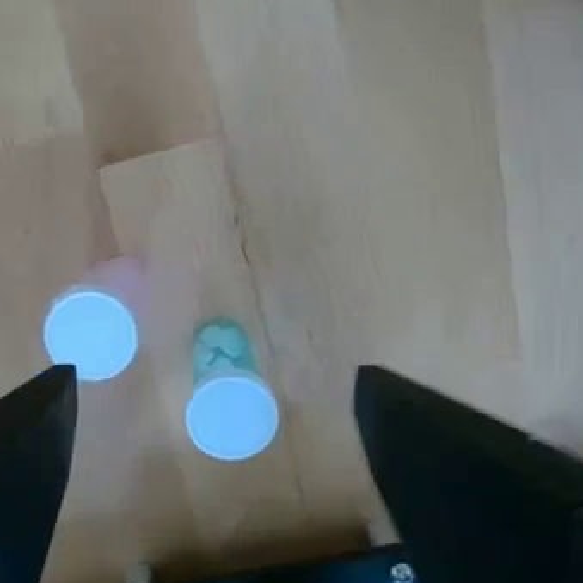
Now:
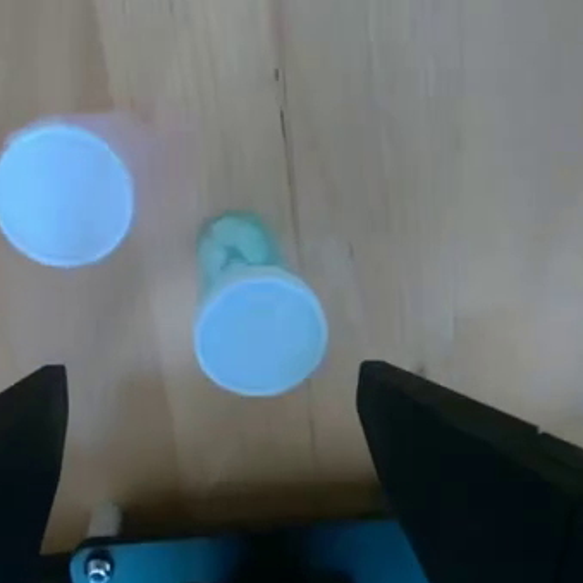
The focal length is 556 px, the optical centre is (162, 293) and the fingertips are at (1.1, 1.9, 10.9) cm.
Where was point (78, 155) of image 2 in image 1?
[99, 310]
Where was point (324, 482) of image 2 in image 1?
[316, 532]
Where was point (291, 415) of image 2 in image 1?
[280, 474]
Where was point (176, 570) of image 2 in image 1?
out of view
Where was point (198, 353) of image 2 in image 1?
[190, 431]
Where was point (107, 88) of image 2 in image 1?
[113, 239]
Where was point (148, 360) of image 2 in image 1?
[159, 438]
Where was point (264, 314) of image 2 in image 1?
[232, 400]
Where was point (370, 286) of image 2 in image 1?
[326, 363]
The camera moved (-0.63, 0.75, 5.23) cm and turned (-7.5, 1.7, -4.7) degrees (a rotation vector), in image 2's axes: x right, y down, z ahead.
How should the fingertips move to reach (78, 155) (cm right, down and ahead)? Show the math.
In image 1: (99, 310)
Lens distortion: small
Without the rotation = (99, 310) rotated by (7.5, -1.7, 4.7) degrees = (84, 231)
Parallax in y = 231 - 155 = 76 px
Pixels from centre = 231 - 293 = -62 px
Depth = (focal length × move down - pixels from centre × move ahead) / parallax = (556 × 0.75 - (-62) × 5.23) / 76 = (417 - (-324.26)) / 76 = 741.26 / 76 = 9.8 cm
Right of the camera = (x - centre x) × depth / focal length = (78 - 162) × 9.8 / 556 = -1.5 cm
Down from the camera = (y - centre y) × depth / focal length = (155 - 293) × 9.8 / 556 = -2.4 cm
From the fingertips = (right, down, depth) - fingertips = (-1.5, -2.4, 9.8) - (1.1, 1.9, 10.9) = (-2.6, -4.3, -1.1) cm
Would the fingertips close on that exact spot? no
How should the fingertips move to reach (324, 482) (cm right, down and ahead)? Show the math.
In image 1: (316, 532)
Lens distortion: small
Without the rotation = (316, 532) rotated by (7.5, -1.7, 4.7) degrees = (276, 459)
Parallax in x = 276 - 324 = -48 px
Pixels from centre = 276 - 162 = 114 px
Depth = (focal length × move right - pixels from centre × move ahead) / parallax = (556 × (-0.63) - 114 × 5.23) / (-48) = (-350.28 - 596.22) / (-48) = -946.5 / (-48) = 19.7 cm
Right of the camera = (x - centre x) × depth / focal length = (324 - 162) × 19.7 / 556 = 5.7 cm
Down from the camera = (y - centre y) × depth / focal length = (482 - 293) × 19.7 / 556 = 6.7 cm
From the fingertips = (right, down, depth) - fingertips = (5.7, 6.7, 19.7) - (1.1, 1.9, 10.9) = (4.6, 4.8, 8.8) cm
Would the fingertips close on that exact spot? no
